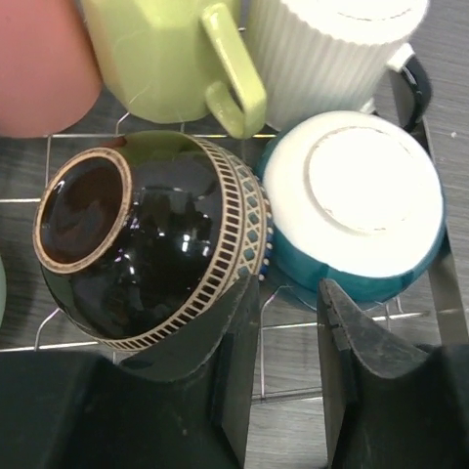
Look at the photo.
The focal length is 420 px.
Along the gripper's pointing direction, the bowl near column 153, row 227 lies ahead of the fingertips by 2.2cm.
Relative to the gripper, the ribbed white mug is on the right.
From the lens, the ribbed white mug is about 19.3cm away.
